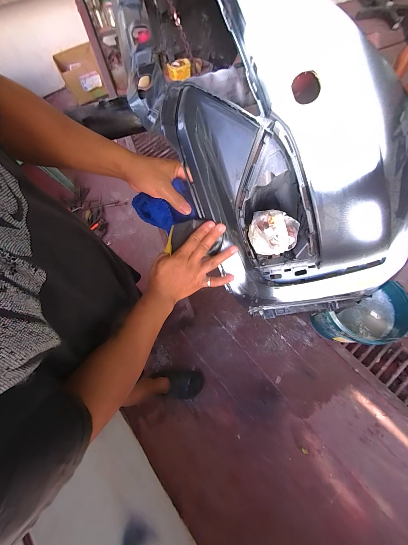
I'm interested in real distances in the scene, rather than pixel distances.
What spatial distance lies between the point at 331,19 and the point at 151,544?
4.557 ft

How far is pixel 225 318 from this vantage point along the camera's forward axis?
123.1 cm

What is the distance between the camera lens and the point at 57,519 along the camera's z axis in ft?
1.82

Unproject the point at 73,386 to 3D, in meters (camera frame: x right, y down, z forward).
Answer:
(-0.176, 0.154, 0.295)

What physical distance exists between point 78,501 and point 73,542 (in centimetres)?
11.1

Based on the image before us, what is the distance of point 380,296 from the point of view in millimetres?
988

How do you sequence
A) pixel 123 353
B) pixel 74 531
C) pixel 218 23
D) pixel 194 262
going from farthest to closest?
pixel 218 23
pixel 74 531
pixel 194 262
pixel 123 353

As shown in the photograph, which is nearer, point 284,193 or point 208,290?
point 284,193

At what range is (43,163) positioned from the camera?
36.3 cm

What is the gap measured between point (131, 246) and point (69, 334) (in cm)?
126.6

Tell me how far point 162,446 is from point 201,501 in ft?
0.86

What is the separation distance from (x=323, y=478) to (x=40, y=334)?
53.52 inches

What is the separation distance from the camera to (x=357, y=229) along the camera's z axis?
0.40 metres

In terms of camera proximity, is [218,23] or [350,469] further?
[218,23]

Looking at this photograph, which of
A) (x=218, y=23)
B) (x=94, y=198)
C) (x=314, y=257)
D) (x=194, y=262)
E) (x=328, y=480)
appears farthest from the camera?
(x=94, y=198)

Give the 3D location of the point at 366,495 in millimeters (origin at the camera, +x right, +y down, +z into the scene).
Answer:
(722, 988, 968)

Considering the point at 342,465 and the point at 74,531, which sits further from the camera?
the point at 342,465

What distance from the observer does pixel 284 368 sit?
3.707ft

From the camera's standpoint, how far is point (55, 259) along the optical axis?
27.3cm

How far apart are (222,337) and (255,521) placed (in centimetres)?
73.8

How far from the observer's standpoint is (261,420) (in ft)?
3.51

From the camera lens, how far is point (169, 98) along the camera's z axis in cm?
36.0

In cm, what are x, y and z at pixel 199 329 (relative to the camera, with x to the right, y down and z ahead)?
(-2.4, 32.1, 122.1)
